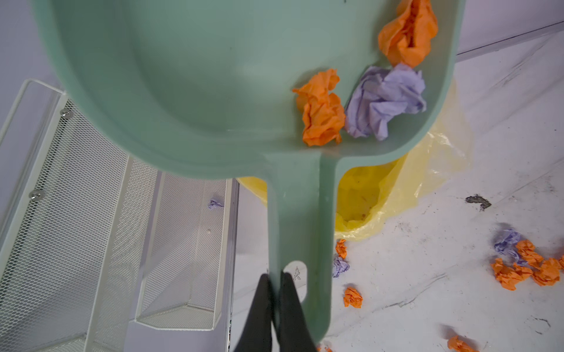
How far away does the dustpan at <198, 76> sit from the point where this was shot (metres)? 0.085 metres
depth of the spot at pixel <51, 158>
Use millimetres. 273 millimetres
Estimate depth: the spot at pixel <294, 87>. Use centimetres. 10.4 centimetres
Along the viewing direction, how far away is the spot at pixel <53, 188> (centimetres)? 26.9 centimetres
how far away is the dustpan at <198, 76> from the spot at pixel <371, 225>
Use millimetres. 172 millimetres
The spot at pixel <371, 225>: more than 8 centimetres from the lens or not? yes
